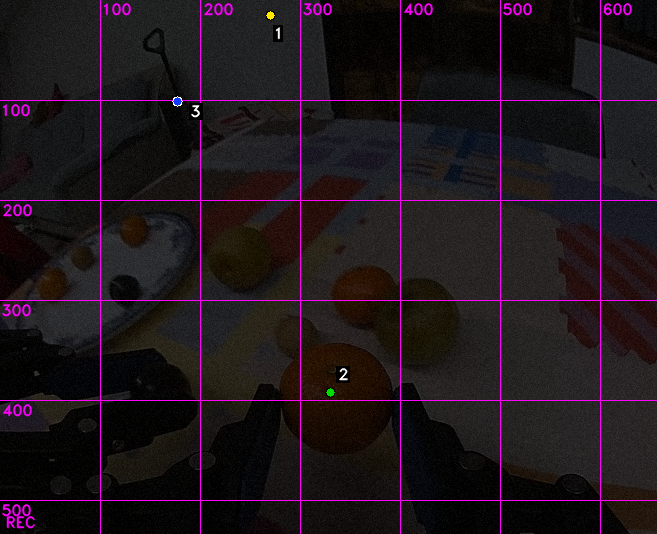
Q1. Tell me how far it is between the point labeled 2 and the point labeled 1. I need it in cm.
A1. About 184.2 cm.

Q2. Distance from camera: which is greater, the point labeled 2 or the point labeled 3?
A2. The point labeled 3.

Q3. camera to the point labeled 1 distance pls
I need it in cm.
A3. About 141.5 cm.

